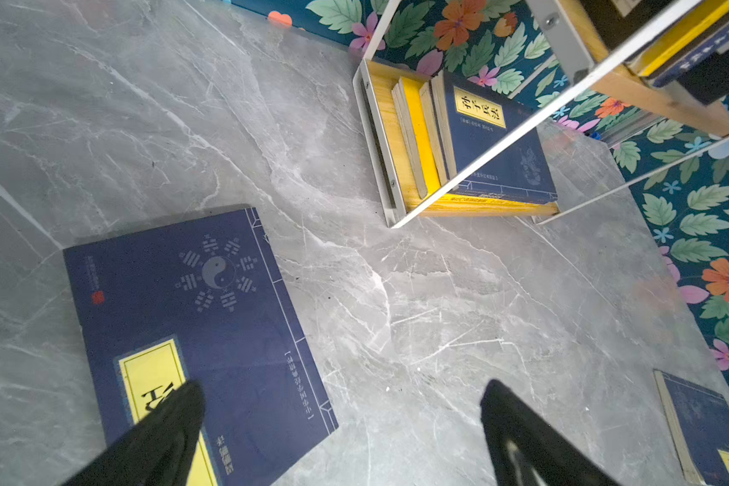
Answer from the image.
### To slide the navy book at (184, 306) away from the centre of the photo, which side of it should I push, right or left?
(a) left (b) right
(b)

### If the next step is backing off from the navy book at (184, 306), which way, left or right in the camera image, should the gripper head?
(a) right (b) left
(a)

### If the left and right halves of the photo were swapped, would the part of the cover at (515, 177) end up in the right half?
(a) yes (b) no
(b)

### Cropping slivers off the image's lower edge, which object is lost sooner, the navy book at (184, 306) or the yellow book at (673, 43)?
(a) the yellow book (b) the navy book
(b)

